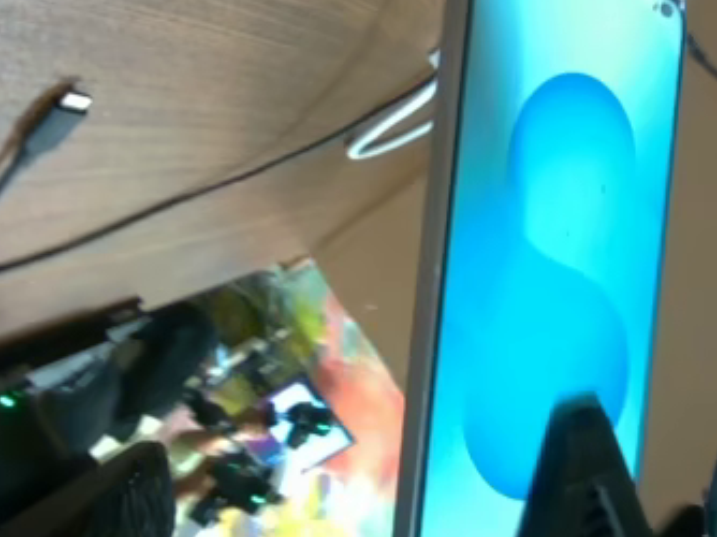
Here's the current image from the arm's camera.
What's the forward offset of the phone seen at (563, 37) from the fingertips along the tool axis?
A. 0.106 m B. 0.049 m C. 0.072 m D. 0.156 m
C
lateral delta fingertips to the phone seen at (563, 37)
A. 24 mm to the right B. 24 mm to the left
A
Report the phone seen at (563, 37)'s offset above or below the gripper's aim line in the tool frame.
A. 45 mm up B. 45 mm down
A
